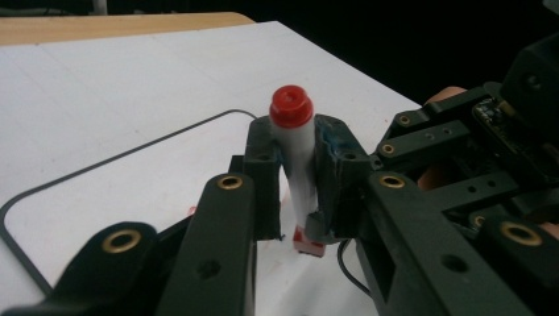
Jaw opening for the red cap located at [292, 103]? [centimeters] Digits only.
1.2
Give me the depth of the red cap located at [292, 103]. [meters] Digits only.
0.085
